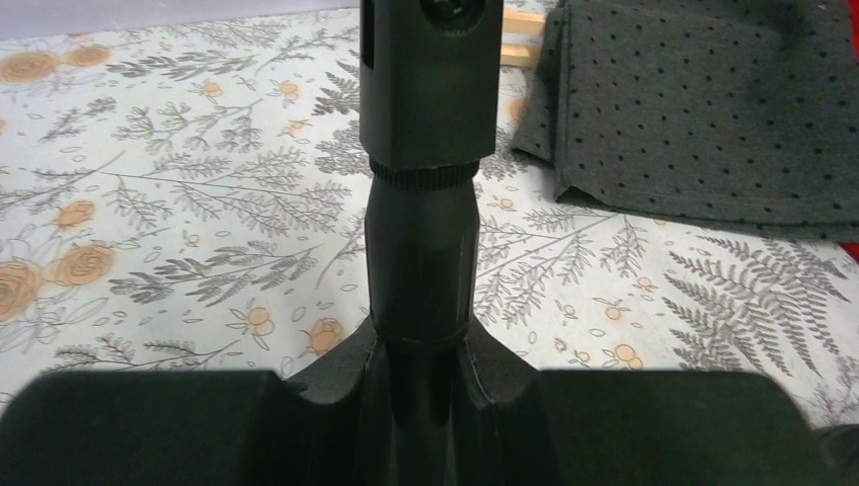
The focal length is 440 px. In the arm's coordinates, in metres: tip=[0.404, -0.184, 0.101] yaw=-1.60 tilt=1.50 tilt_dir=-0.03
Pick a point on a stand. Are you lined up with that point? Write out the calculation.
Stand: at (418, 407)
Spot straight below the gripper: (410, 386)
Offset right in the image ≈ -0.004 m
Offset up in the image ≈ -0.043 m
Image right, in the arm's axes = (cos(yaw), sin(yaw)) = (cos(-1.60), sin(-1.60)) = (-0.029, -1.000)
Image up, in the arm's axes = (-sin(yaw), cos(yaw)) = (1.000, -0.029)
Move = offset right · image right + offset up · image up = -0.004 · (-0.029, -1.000) + (-0.043) · (1.000, -0.029) = (-0.043, 0.005) m
New position = tip + move = (0.404, -0.184) + (-0.043, 0.005) = (0.361, -0.179) m
Distance to move = √((-0.043)² + 0.005²) = 0.043 m
Lined up (within 0.02 m)? 0.043 ≥ 0.02, so no
